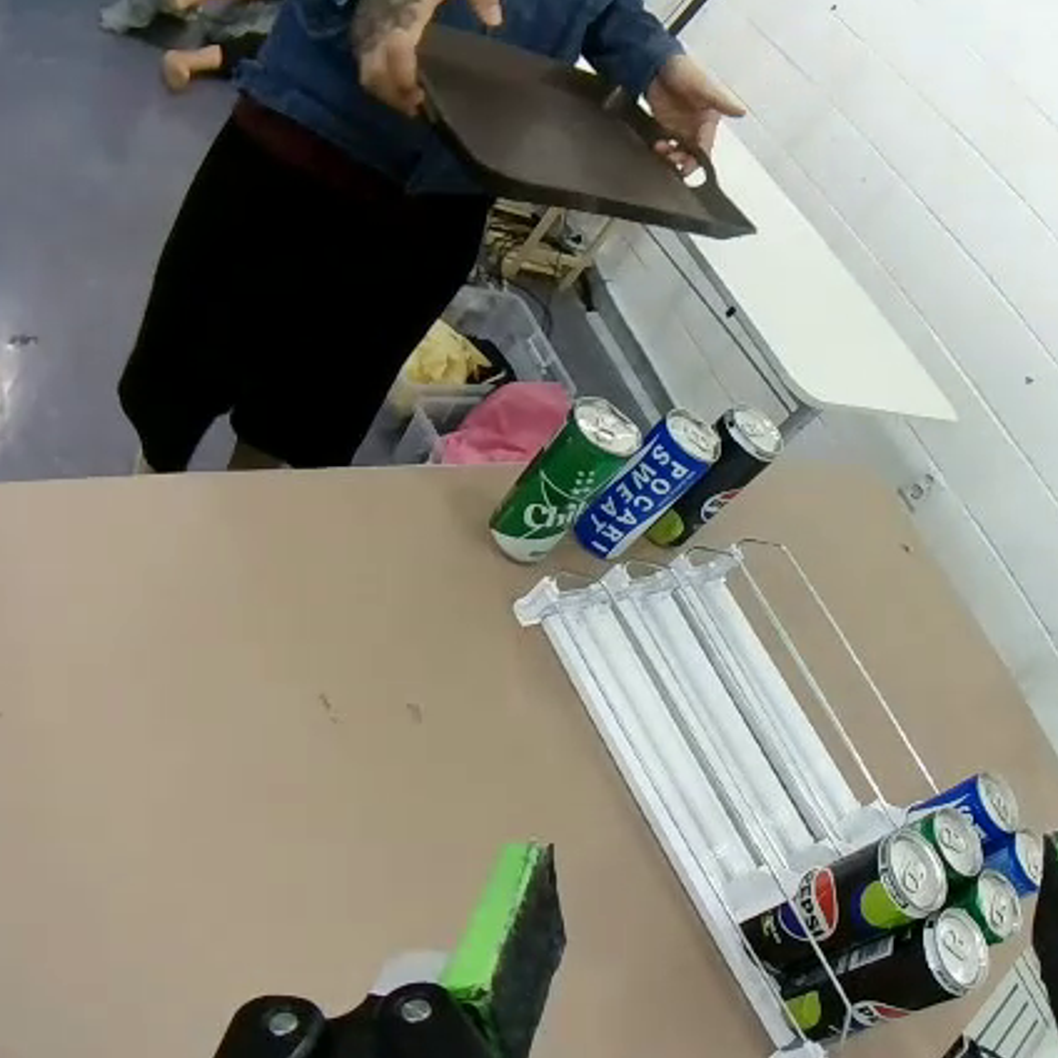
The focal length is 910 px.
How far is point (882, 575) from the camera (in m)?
1.021
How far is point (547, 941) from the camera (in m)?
0.131
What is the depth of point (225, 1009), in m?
0.364
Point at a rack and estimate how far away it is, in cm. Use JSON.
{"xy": [747, 799], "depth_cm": 65.3}
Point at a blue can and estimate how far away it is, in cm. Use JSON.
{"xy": [679, 450], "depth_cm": 65.1}
